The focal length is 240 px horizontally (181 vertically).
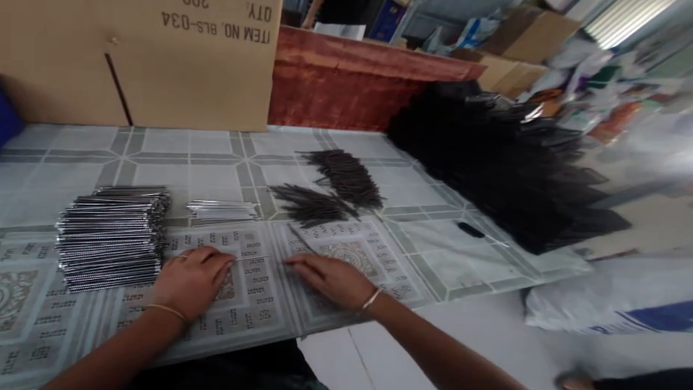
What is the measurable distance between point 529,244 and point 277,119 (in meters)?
0.795

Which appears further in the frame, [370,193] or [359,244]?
[370,193]

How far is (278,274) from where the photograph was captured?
1.171 feet

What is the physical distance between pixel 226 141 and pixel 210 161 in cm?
11.4

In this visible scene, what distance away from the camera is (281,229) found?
0.431 m

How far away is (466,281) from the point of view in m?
0.511

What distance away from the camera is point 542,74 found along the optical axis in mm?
3234

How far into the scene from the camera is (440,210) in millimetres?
691

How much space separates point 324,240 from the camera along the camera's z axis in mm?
449

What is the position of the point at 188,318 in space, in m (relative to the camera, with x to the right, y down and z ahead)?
(-0.189, 0.199, 0.235)

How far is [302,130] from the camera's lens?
30.44 inches

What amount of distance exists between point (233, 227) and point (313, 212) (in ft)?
0.560

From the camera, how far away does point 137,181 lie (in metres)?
0.393

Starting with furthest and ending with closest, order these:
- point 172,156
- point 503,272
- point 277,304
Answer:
point 503,272 → point 172,156 → point 277,304

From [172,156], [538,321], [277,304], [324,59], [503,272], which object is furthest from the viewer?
[538,321]

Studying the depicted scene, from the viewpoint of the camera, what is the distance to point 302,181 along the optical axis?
0.572 meters

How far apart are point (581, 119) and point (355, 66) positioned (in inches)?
155.08

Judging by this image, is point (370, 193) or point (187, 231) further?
point (370, 193)

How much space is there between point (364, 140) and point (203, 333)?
0.825m

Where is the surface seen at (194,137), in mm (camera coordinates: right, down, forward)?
(-394, -203, 569)

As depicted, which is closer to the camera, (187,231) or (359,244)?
(187,231)

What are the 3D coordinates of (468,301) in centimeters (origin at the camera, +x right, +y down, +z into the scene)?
(71.2, 86.0, 157.4)

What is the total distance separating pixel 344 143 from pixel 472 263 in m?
0.554
